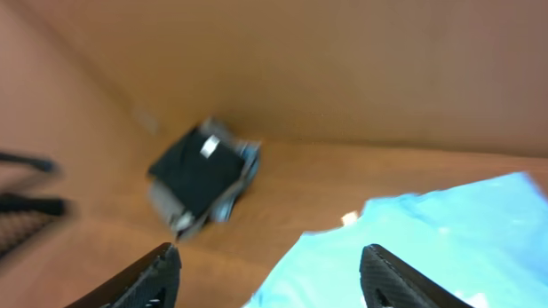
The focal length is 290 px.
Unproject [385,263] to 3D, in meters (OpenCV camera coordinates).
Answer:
(0.030, 0.029, 0.077)

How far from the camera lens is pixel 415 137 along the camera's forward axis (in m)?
0.705

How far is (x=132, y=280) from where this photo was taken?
66mm

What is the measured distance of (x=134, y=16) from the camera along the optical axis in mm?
656

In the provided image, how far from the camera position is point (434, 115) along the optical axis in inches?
25.02

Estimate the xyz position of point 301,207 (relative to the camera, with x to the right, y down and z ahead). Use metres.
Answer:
(0.068, 0.132, 0.713)

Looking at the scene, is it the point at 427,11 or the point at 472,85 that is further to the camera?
the point at 472,85

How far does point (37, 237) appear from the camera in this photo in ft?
0.671

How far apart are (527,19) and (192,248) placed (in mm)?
795

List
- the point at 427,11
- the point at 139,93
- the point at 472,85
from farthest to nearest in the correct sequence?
the point at 139,93 → the point at 472,85 → the point at 427,11

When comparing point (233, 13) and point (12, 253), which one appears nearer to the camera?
point (12, 253)

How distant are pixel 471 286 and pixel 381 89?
0.406 metres

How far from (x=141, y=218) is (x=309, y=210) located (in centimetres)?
50.7

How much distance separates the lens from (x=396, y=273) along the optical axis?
0.071m

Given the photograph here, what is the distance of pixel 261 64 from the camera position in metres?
0.658

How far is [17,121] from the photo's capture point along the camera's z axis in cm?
75.6

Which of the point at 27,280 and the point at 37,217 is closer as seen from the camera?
the point at 37,217

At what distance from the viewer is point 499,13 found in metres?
0.443

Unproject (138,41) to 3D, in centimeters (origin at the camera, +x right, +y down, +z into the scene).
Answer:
(-34.4, -28.5, 71.9)

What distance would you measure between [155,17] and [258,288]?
0.640 m

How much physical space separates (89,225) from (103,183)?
145 mm

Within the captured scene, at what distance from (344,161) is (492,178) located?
0.320 m

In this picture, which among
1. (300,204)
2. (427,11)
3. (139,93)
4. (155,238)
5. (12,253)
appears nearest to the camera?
(12,253)
